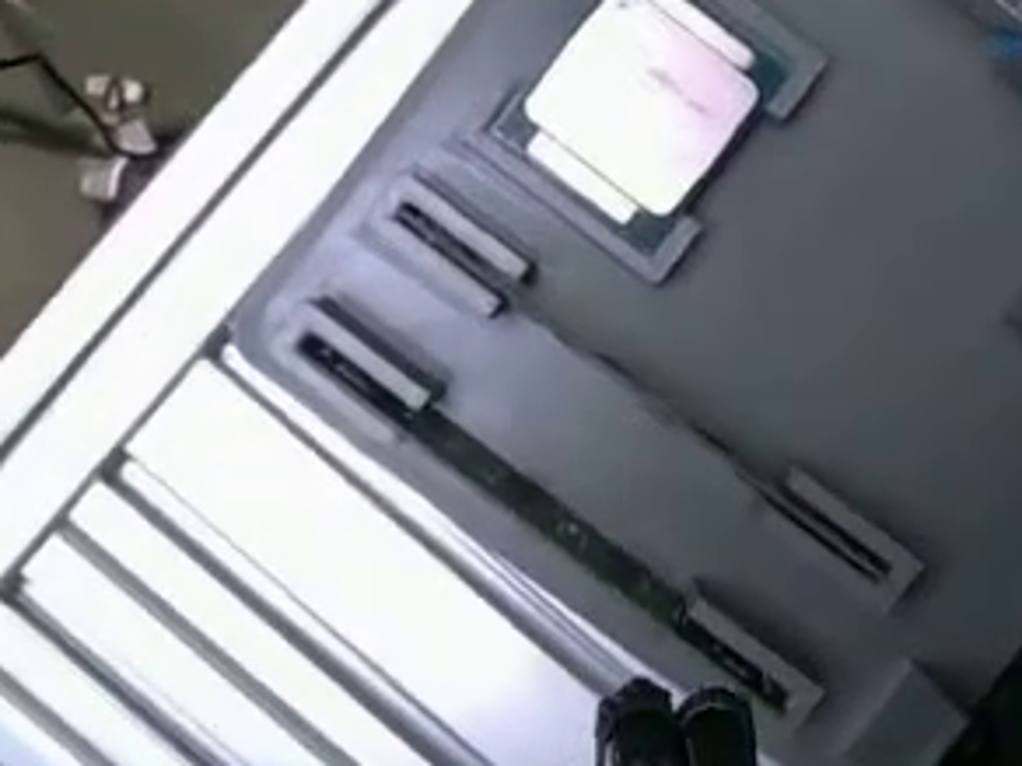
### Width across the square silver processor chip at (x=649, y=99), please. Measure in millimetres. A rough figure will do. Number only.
43

